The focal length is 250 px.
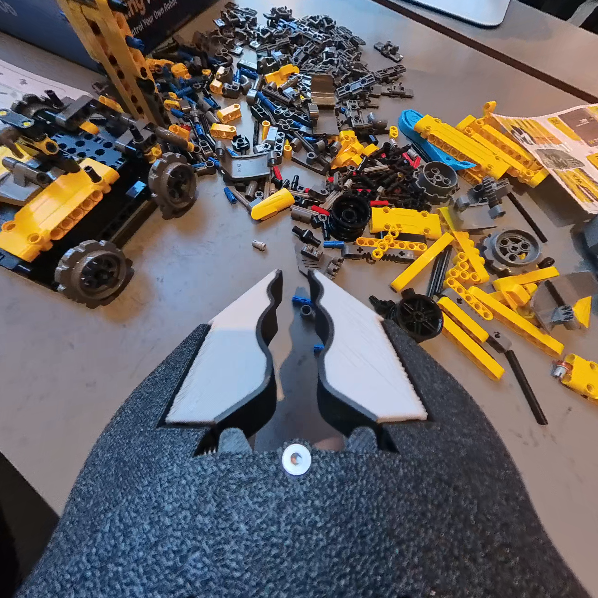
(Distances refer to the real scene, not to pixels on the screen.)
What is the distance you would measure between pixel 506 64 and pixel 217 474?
0.499m

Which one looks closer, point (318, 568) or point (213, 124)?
point (318, 568)

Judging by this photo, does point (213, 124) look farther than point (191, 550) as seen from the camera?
Yes

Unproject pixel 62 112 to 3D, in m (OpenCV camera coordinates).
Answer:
(-0.163, -0.129, 0.173)

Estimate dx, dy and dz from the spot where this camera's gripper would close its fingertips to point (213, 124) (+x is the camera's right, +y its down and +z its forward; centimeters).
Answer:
(-7.6, -14.2, 7.2)

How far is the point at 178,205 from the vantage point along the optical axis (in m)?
0.189

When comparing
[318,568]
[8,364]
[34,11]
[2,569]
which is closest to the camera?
[318,568]

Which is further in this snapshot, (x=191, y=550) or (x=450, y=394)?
(x=450, y=394)

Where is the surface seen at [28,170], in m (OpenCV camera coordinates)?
(-0.155, -0.074, 0.144)

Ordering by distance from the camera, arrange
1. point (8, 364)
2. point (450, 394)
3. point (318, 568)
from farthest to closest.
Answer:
point (8, 364)
point (450, 394)
point (318, 568)

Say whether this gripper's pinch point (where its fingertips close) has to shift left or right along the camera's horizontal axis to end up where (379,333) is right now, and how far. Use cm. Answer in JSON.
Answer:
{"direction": "right", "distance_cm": 3.0}

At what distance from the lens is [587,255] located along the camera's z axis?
21.2 centimetres

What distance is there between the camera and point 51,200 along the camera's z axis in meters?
0.147

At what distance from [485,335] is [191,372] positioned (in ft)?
0.612

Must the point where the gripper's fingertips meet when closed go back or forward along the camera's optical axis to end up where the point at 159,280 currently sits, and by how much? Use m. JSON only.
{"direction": "forward", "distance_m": 0.024}

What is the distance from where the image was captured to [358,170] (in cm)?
21.7

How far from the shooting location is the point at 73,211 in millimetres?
148

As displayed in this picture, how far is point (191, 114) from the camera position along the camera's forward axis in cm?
22.8

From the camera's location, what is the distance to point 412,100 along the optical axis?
27.2cm

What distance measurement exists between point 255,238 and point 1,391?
0.581 feet

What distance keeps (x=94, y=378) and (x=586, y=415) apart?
313mm

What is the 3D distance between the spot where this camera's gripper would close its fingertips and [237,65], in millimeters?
261

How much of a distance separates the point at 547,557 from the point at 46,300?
245 millimetres

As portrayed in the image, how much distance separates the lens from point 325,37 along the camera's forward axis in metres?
0.289

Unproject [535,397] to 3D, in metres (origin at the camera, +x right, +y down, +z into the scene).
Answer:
(0.153, 0.064, 0.163)

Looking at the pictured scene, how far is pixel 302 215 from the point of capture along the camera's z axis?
0.198 m

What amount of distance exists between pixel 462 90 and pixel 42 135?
1.274ft
